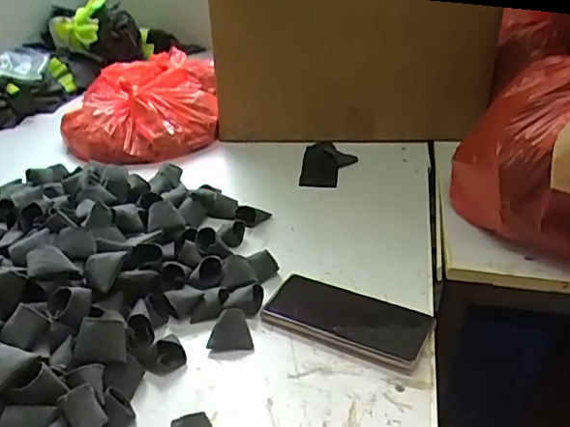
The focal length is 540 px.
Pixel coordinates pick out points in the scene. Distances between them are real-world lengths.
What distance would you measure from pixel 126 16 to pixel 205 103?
18.59 inches

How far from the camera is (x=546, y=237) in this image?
583mm

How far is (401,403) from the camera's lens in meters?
0.462

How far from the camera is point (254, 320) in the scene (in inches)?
21.68

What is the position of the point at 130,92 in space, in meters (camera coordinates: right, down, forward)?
(-0.260, -0.204, 0.901)

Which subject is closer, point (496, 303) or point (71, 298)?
point (71, 298)

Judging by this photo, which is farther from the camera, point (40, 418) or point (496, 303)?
point (496, 303)

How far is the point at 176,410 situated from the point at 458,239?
0.389m

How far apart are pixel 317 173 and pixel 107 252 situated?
354 millimetres

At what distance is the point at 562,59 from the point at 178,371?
0.517 metres

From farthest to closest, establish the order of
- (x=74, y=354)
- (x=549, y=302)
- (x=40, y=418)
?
(x=549, y=302), (x=74, y=354), (x=40, y=418)

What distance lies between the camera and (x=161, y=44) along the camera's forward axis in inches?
52.32

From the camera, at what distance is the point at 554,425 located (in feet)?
3.003

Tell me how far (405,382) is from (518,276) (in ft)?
0.676

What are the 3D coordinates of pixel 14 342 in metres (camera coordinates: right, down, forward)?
(-0.214, 0.102, 0.424)

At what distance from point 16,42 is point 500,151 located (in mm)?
1017

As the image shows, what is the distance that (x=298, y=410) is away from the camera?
0.458 meters

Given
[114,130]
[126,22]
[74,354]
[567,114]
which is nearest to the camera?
[74,354]

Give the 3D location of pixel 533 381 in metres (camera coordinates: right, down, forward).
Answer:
(0.394, 0.266, 0.852)

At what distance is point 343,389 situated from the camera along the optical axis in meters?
0.474

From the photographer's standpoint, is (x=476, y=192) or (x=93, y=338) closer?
(x=93, y=338)

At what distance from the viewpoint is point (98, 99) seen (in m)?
0.955

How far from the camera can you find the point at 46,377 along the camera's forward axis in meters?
0.418
